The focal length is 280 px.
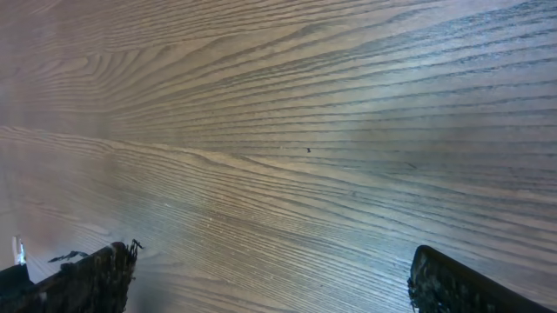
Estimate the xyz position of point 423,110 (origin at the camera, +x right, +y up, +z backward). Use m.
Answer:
(0.107, 0.032, -0.204)

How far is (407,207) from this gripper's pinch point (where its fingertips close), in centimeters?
16.5

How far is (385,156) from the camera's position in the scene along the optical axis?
8.83 inches

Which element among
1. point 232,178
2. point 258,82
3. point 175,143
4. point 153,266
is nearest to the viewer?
point 258,82

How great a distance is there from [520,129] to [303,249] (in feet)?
0.651

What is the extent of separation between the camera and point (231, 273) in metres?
0.342

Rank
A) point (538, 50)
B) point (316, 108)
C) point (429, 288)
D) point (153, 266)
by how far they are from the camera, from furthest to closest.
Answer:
1. point (153, 266)
2. point (316, 108)
3. point (538, 50)
4. point (429, 288)

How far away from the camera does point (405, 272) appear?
23.3 cm

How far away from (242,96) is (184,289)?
0.959 feet

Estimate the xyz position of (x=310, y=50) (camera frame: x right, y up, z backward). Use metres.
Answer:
(0.029, 0.088, -0.240)

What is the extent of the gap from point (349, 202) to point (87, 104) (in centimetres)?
42.9

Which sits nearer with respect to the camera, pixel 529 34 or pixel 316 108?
pixel 529 34

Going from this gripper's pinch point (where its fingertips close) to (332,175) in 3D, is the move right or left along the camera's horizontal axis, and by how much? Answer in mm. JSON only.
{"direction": "right", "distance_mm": 50}

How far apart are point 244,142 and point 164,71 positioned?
0.138 metres

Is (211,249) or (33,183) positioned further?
(33,183)

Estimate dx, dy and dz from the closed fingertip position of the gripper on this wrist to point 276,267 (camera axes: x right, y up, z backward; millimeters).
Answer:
(0, -86, -209)

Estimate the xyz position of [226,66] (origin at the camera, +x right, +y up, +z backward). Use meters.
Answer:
(-0.050, 0.090, -0.287)

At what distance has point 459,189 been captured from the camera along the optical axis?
0.201 meters

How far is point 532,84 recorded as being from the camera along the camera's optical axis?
0.562 ft

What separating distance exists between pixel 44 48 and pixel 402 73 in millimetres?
576

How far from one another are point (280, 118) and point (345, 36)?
90mm

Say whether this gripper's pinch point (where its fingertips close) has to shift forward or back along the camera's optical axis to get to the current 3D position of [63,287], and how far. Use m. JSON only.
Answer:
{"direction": "back", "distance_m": 0.030}

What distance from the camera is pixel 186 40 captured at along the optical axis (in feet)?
1.014

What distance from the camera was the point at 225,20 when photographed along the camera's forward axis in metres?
0.278

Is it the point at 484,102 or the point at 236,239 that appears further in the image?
the point at 236,239

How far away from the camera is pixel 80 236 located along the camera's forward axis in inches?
21.66

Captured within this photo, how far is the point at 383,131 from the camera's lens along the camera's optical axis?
0.726 feet
